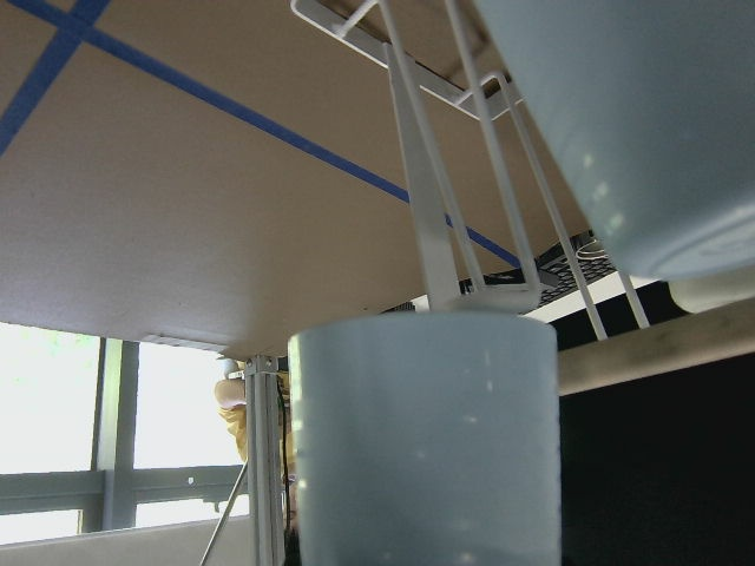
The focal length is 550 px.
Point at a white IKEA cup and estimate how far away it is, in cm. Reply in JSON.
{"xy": [426, 413], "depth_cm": 10.5}
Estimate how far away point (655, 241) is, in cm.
10.0
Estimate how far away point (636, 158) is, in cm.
9.7
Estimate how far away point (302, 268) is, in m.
0.488
